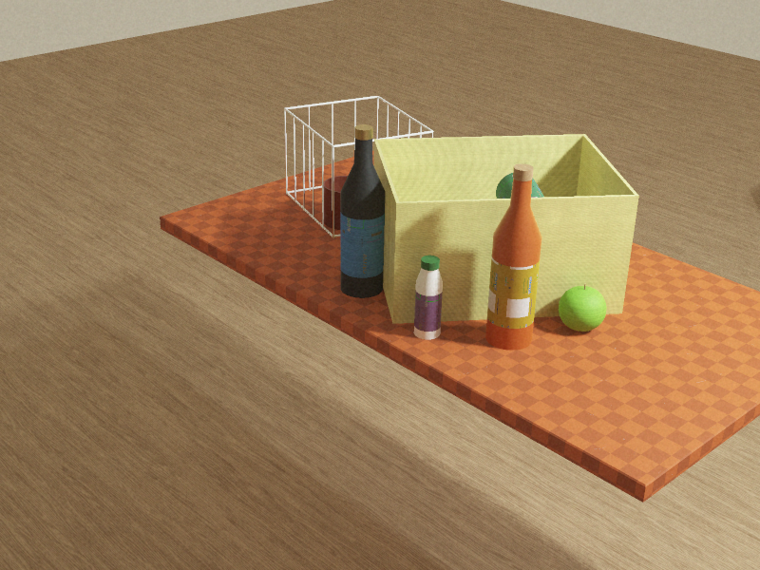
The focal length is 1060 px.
the bottle near (428, 299) vs the spot at pixel (477, 195) nearer: The bottle near (428, 299)
camera proximity the spot at pixel (742, 256) vs the spot at pixel (312, 329): The spot at pixel (312, 329)
farther from lens, the spot at pixel (724, 253) or the spot at pixel (145, 453): The spot at pixel (724, 253)
depth reading for the spot at pixel (291, 471): 2.67m
measured distance the spot at pixel (724, 253) to the spot at pixel (477, 195): 2.12m
the bottle near (428, 299) ↔ the spot at pixel (742, 256) distance: 2.46m
